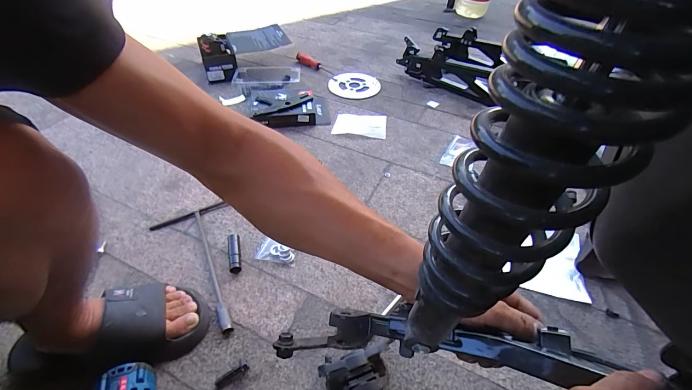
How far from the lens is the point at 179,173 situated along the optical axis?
743mm

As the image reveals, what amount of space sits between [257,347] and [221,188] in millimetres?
321

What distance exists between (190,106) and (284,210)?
111 millimetres

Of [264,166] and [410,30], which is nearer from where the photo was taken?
[264,166]

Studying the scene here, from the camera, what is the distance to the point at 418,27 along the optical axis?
1472 millimetres

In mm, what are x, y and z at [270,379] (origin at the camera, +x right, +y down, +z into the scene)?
(-109, 267, 470)

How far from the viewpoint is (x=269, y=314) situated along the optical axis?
0.539m

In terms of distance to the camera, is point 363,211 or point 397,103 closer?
point 363,211

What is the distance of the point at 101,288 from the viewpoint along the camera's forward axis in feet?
1.834

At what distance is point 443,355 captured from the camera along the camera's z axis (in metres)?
0.497

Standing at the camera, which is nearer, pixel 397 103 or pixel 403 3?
pixel 397 103

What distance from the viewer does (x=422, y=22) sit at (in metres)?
1.503

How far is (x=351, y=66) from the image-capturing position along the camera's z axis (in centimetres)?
117.5

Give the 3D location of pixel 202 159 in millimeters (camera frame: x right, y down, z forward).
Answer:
(-120, -29, 271)

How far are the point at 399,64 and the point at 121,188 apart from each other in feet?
3.024

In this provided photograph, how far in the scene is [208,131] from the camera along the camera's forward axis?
0.868 ft

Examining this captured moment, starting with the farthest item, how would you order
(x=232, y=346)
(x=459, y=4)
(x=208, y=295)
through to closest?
1. (x=459, y=4)
2. (x=208, y=295)
3. (x=232, y=346)

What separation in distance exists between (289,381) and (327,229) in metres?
0.304

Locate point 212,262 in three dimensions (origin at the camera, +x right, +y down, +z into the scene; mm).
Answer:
(-245, 124, 596)

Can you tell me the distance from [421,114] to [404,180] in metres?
0.302

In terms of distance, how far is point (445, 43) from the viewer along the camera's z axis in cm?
120.6

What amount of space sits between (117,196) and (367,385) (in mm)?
651

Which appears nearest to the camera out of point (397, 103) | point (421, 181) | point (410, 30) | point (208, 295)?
point (208, 295)
